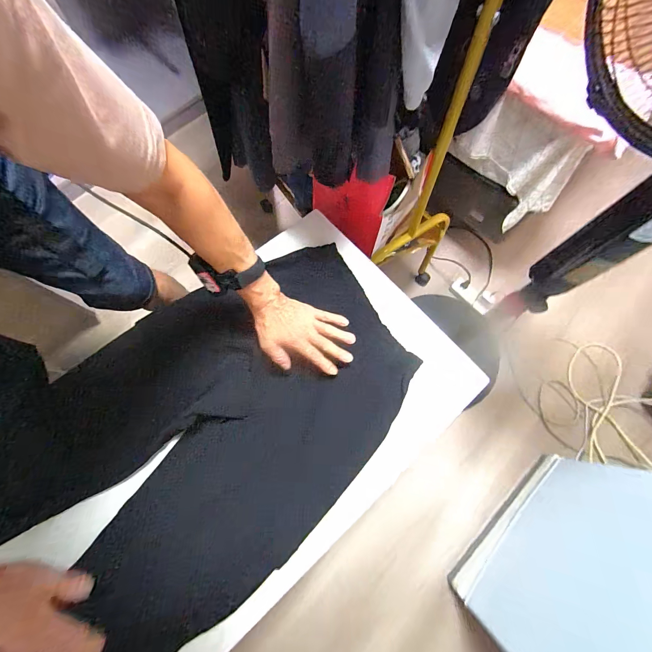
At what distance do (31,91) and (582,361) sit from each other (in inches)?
52.95

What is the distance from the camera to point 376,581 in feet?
2.695

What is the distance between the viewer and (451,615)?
3.938 ft

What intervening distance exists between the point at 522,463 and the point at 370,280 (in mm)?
738

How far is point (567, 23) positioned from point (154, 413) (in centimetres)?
129.4

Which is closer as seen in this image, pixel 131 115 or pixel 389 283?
pixel 131 115

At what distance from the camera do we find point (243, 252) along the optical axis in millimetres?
413

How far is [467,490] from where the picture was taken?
2.877ft

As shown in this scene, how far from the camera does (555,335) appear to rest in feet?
3.421

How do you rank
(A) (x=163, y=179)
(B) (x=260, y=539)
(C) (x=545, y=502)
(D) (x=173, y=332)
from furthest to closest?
(C) (x=545, y=502)
(D) (x=173, y=332)
(B) (x=260, y=539)
(A) (x=163, y=179)

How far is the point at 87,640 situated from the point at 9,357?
43.7 centimetres

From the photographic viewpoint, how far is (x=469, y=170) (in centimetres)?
87.2

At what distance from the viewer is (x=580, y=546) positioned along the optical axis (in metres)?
0.758

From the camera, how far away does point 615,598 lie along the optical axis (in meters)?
0.654

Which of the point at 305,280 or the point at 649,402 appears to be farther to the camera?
the point at 649,402

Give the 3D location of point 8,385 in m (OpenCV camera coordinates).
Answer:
(-0.527, 0.098, 0.514)

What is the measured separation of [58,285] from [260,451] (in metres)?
0.454

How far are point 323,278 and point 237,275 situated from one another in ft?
0.732

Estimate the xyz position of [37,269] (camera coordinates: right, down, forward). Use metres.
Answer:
(-0.469, -0.091, 0.503)

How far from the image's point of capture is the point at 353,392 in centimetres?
55.7

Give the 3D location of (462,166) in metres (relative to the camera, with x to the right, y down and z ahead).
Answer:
(0.383, -0.447, 0.867)

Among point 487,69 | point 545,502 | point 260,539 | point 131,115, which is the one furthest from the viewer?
point 545,502
